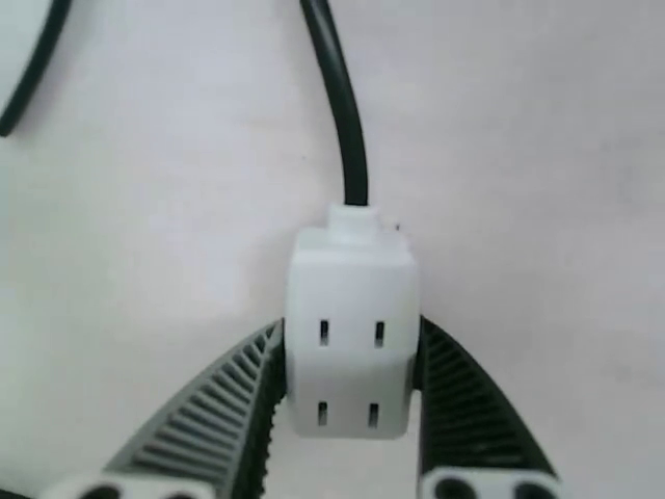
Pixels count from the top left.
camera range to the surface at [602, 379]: 0.131 meters.
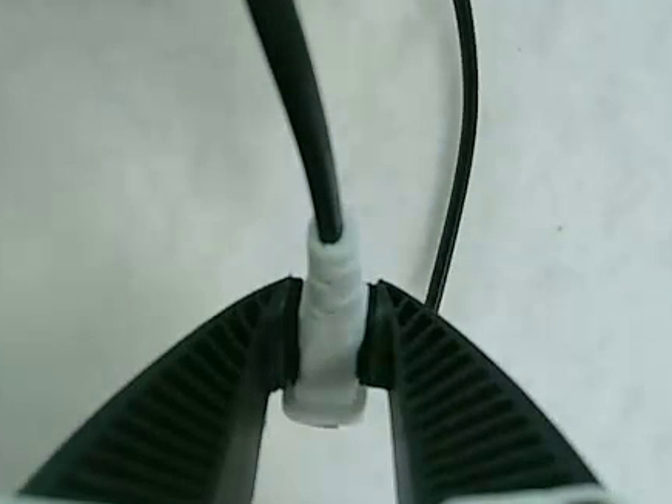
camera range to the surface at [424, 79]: 0.179 meters.
